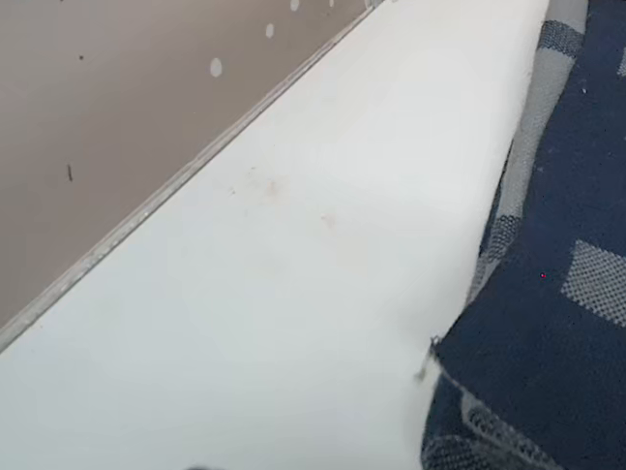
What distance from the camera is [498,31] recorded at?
389 mm

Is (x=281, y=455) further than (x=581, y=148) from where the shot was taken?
No

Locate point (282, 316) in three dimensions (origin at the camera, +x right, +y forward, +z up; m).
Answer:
(-0.008, 0.272, -0.027)

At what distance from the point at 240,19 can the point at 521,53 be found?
0.172m

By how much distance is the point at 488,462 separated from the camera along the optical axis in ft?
0.632

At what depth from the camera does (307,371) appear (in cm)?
25.4

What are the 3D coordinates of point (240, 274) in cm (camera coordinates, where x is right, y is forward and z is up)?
(-2.5, 29.2, -1.3)

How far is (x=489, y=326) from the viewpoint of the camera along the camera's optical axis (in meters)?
0.194

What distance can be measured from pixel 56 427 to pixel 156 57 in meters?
0.190

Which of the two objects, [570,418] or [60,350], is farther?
[60,350]

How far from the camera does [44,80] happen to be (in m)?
0.342

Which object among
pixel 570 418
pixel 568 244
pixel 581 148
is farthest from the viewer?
pixel 581 148

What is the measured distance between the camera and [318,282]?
28.1 cm

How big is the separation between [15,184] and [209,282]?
0.109 meters

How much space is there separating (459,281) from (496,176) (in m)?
0.062

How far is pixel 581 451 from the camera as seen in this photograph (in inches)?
7.00

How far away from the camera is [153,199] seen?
1.344 feet

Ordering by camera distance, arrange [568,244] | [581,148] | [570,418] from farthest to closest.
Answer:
[581,148]
[568,244]
[570,418]

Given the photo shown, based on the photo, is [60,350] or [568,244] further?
[60,350]

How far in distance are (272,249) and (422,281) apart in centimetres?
6.6

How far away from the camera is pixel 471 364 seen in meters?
0.185

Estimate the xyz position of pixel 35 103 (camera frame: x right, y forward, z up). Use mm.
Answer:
(-115, 343, 58)

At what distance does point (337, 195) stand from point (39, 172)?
135mm
